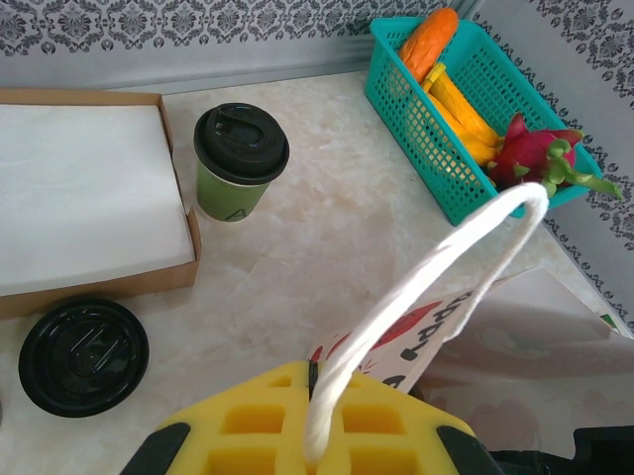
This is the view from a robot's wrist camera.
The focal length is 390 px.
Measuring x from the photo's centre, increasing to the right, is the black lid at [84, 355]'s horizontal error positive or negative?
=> negative
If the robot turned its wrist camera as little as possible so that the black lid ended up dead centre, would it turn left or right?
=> left
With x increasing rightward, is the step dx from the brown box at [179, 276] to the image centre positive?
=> yes
